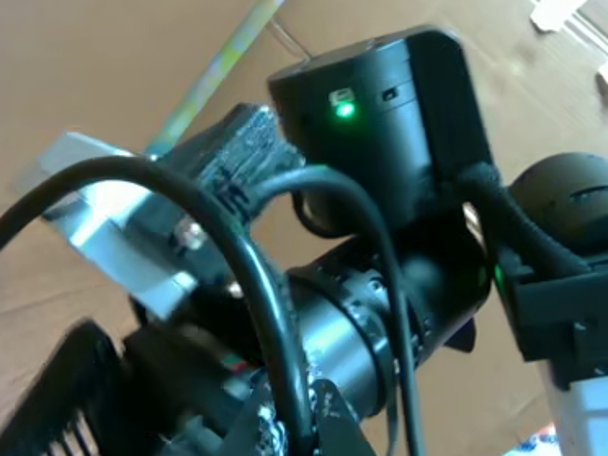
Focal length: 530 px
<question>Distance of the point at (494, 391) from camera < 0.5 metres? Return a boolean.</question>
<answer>False</answer>
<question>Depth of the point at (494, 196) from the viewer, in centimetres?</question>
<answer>It's roughly 18 centimetres from the lens.</answer>
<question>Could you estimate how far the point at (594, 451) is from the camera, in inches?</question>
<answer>It's about 9 inches away.</answer>
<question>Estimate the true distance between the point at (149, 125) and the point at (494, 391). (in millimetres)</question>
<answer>Roughly 746 millimetres.</answer>
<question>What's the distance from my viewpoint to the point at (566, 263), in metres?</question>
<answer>Its depth is about 0.17 metres.</answer>
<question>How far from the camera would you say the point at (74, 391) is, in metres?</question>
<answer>Its depth is about 0.16 metres.</answer>
